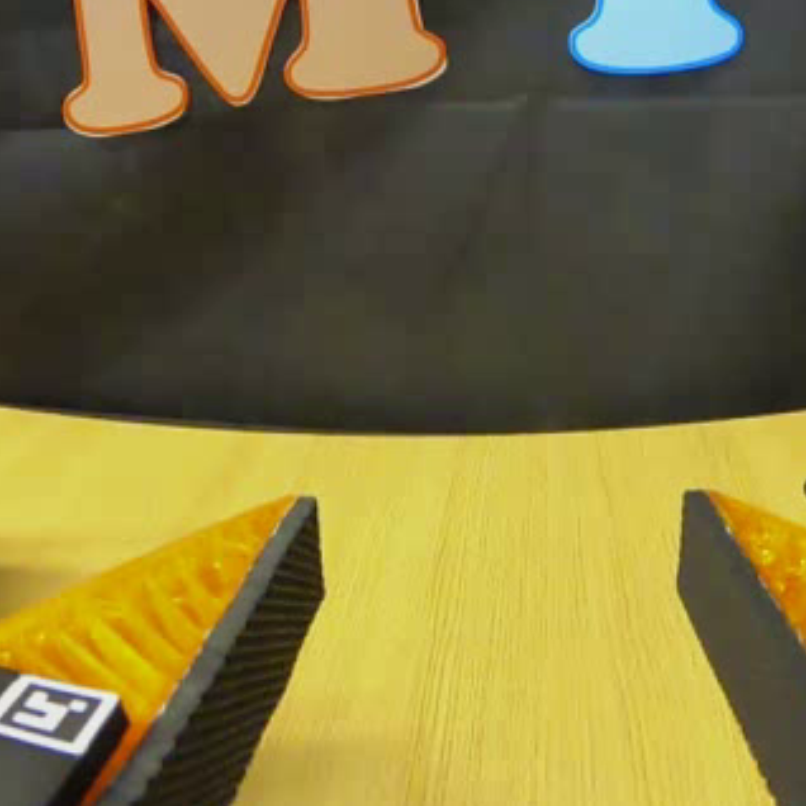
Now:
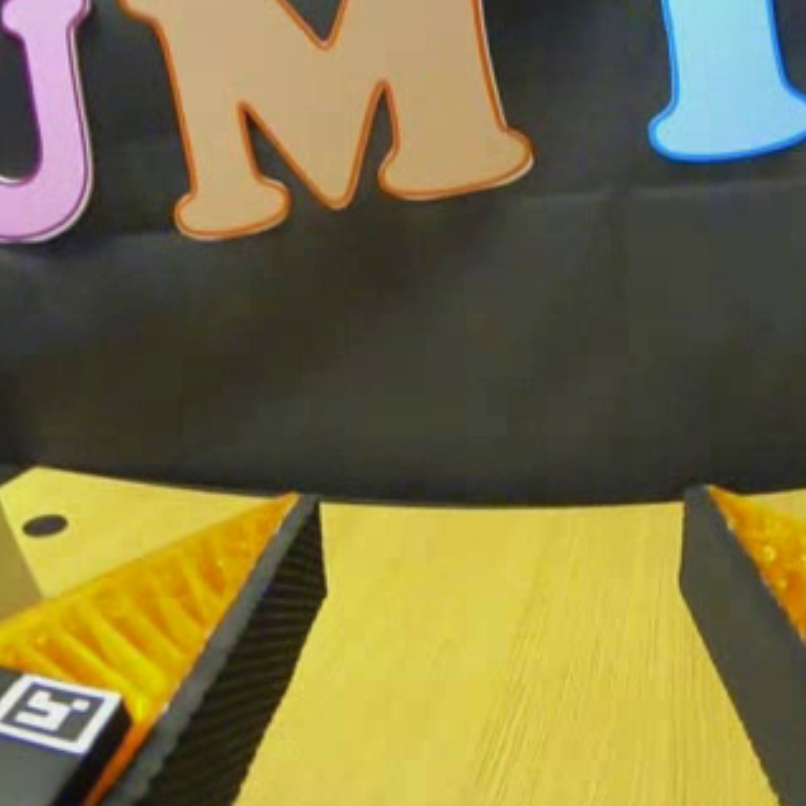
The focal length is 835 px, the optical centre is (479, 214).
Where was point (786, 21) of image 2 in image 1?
out of view
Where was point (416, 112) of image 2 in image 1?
[329, 8]
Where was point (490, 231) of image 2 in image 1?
[396, 136]
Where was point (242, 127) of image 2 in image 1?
[142, 16]
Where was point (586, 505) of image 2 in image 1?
[495, 434]
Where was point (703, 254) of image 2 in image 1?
[616, 170]
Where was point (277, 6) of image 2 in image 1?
out of view
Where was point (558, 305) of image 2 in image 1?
[463, 217]
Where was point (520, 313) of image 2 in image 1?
[423, 223]
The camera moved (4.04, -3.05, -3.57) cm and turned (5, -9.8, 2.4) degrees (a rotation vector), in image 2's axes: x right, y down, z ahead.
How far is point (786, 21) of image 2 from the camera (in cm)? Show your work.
In image 1: out of view, so can't triangulate
Estimated depth: about 69.8 cm
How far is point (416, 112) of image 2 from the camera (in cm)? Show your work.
In image 1: (329, 8)
Lens distortion: too large to triangulate
Estimated depth: about 75.9 cm
